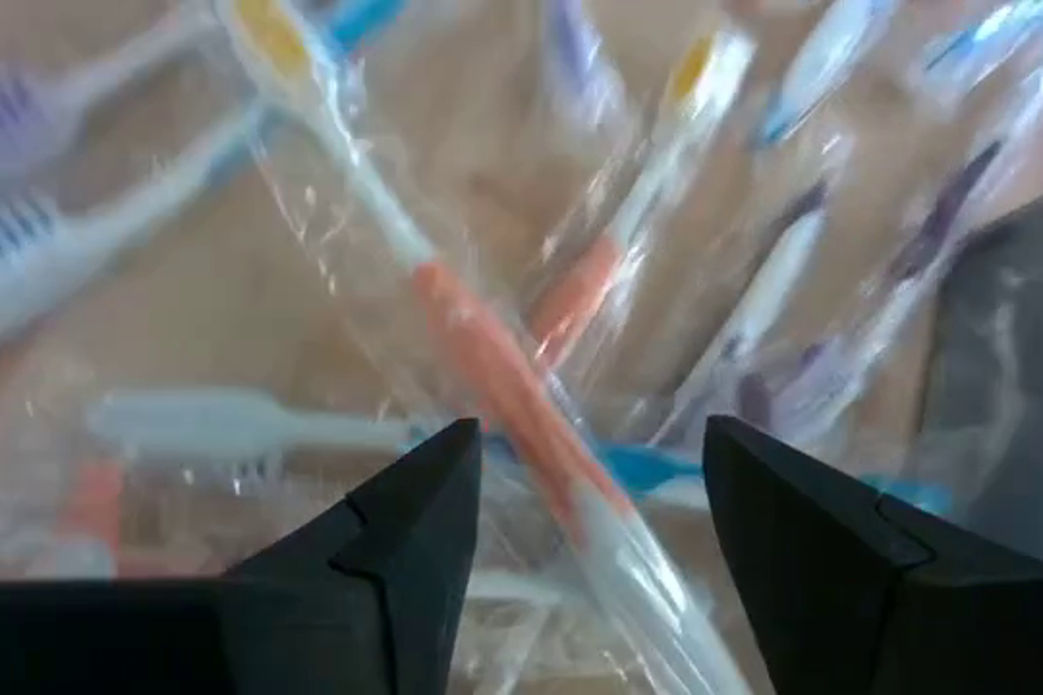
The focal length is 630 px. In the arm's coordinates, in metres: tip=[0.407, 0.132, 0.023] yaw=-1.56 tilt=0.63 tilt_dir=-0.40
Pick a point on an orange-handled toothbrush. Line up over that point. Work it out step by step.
Orange-handled toothbrush: at (493, 377)
Going straight down, the gripper lands at: (588, 451)
Offset right in the image ≈ -0.019 m
Offset up in the image ≈ 0.013 m
Image right, in the arm's axes = (cos(yaw), sin(yaw)) = (cos(-1.56), sin(-1.56)) = (0.011, -1.000)
Image up, in the arm's axes = (-sin(yaw), cos(yaw)) = (1.000, 0.011)
Move = offset right × image right + offset up × image up = -0.019 × (0.011, -1.000) + 0.013 × (1.000, 0.011) = (0.013, 0.019) m
New position = tip + move = (0.407, 0.132) + (0.013, 0.019) = (0.420, 0.151) m
Distance to move = √(0.013² + 0.019²) = 0.023 m
Lined up to begin with (within 0.02 m)? 0.023 ≥ 0.02, so no
